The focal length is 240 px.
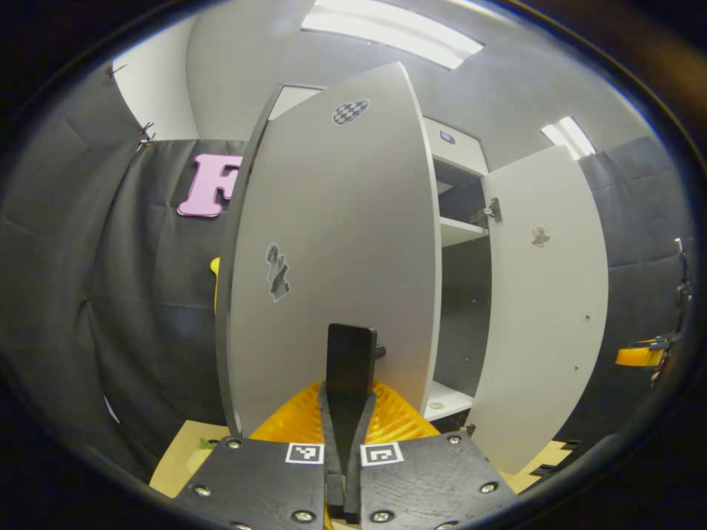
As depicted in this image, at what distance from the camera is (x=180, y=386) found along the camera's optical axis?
523mm

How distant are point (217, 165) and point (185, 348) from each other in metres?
0.752

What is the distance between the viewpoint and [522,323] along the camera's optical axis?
352 mm

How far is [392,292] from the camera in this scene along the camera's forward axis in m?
0.149

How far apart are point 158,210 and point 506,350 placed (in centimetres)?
108.5

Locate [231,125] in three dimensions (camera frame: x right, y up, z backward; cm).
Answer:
(-117.7, 158.7, -171.0)

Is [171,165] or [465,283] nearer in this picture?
[465,283]

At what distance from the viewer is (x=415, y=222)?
0.145m

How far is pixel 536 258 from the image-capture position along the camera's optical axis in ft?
1.104

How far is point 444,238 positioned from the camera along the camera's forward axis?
529 mm

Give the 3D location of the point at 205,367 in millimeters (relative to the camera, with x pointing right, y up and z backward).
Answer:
(-478, -381, -589)

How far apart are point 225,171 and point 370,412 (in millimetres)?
947

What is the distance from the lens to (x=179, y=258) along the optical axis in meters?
0.609

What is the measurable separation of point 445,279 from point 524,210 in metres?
0.309

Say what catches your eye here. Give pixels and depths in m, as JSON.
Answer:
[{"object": "shelves", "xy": [456, 231], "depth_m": 0.474}]

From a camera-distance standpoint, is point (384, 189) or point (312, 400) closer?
point (312, 400)

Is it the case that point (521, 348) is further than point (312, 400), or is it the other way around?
point (521, 348)

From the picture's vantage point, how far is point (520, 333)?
35.2 centimetres
